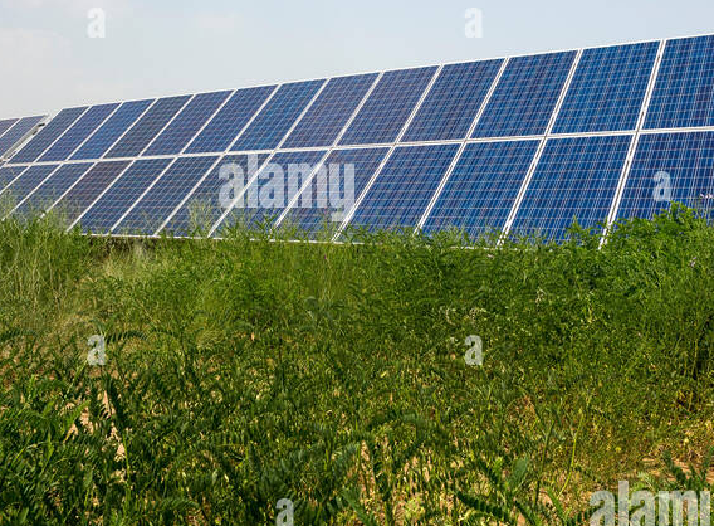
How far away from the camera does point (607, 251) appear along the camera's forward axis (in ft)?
23.3

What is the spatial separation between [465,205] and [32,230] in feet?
19.6

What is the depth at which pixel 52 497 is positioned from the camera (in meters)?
2.50

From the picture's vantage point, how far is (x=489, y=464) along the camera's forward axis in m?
3.06

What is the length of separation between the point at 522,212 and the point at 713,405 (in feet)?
17.1

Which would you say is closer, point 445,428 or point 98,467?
point 98,467

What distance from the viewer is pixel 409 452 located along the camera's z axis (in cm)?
343

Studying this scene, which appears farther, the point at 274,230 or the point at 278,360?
the point at 274,230

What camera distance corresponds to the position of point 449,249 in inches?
269

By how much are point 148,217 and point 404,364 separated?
26.8 feet

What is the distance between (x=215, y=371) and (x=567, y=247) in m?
4.07

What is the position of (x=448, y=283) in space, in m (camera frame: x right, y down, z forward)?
(0.72, 0.17, 6.06)

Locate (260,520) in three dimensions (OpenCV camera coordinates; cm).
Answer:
(-37, 97, 274)

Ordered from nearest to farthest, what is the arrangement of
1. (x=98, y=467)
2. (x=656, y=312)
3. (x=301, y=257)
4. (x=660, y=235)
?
(x=98, y=467)
(x=656, y=312)
(x=660, y=235)
(x=301, y=257)

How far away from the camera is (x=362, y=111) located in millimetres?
14208

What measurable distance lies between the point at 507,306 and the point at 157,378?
2790 millimetres

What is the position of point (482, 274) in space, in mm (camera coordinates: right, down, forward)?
(1023, 96, 6274)

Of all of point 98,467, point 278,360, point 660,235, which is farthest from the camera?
point 660,235

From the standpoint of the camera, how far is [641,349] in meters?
4.84

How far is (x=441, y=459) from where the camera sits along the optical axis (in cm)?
390

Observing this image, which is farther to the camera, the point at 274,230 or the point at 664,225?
the point at 274,230

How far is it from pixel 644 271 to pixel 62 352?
4645mm

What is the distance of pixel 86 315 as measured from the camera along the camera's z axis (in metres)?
6.36
